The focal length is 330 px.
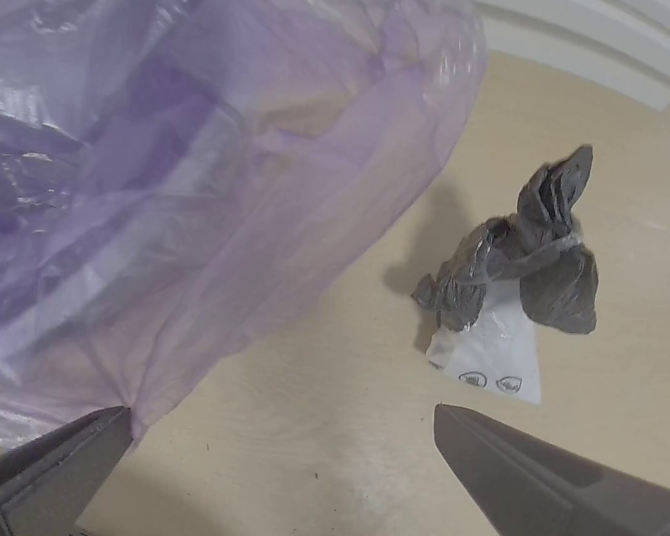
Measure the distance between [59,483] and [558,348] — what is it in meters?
0.40

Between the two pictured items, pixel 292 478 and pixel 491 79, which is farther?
pixel 491 79

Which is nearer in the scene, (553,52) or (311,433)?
(311,433)

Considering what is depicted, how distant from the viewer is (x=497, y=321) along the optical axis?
239 millimetres

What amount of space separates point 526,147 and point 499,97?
86mm

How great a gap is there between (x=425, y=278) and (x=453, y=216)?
12.3cm

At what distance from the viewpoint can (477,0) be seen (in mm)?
354

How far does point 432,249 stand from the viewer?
33.6 cm

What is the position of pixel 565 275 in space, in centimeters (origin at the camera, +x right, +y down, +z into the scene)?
(13.8, 0.6, 18.0)

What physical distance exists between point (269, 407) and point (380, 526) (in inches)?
5.91

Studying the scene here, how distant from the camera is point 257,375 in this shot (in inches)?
11.33

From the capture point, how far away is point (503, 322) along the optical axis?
9.39 inches

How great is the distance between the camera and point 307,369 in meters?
0.29

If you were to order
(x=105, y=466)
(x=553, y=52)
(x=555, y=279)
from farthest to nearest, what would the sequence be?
(x=553, y=52) > (x=555, y=279) > (x=105, y=466)

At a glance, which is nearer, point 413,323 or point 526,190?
point 526,190

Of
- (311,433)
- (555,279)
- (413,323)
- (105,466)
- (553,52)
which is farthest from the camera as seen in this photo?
(553,52)

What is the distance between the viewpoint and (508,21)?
14.89 inches

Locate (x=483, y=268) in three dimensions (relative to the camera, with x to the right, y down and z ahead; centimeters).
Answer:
(10.6, 0.1, 22.9)

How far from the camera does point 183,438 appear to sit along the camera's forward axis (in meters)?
0.26

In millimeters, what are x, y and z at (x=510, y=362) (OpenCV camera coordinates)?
(143, 76, 253)

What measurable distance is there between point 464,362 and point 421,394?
0.184 feet

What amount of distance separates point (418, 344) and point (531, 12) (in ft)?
1.52

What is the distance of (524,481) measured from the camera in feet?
0.20
